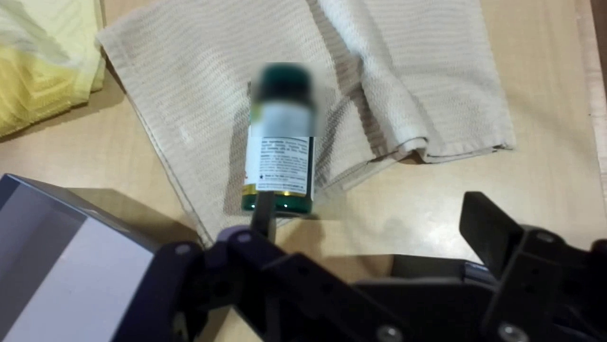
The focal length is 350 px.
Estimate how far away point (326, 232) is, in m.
0.28
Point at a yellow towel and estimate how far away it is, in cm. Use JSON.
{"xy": [51, 61], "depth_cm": 26.1}
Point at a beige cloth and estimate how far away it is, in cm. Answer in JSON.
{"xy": [188, 46], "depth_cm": 29.3}
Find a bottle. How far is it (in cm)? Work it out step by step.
Location: (279, 164)
Edges: (248, 134), (314, 141)
Size in the image = √((314 - 248)² + (141 - 134)²) = 66 px
Actual size ≈ 4.8 cm
Depth = focal length × actual size / size in the image = 350 × 4.8 / 66 = 25.5 cm
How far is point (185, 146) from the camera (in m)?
0.28
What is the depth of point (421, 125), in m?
0.25
